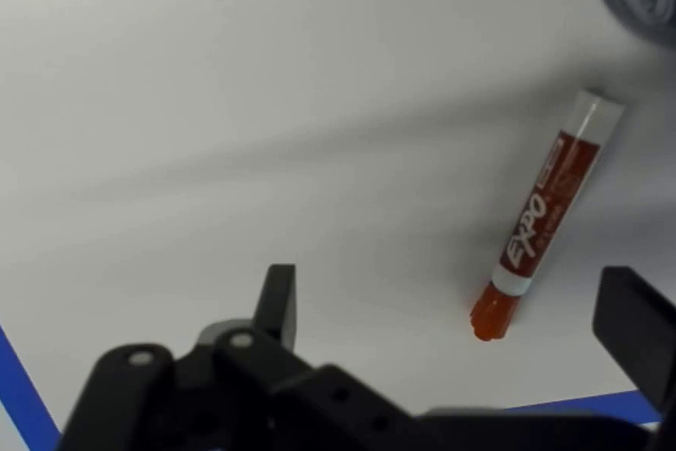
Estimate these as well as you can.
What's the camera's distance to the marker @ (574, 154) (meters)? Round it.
approx. 0.23 m
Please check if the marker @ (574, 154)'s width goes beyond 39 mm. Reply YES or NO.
NO
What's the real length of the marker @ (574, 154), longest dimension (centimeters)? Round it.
approx. 12 cm
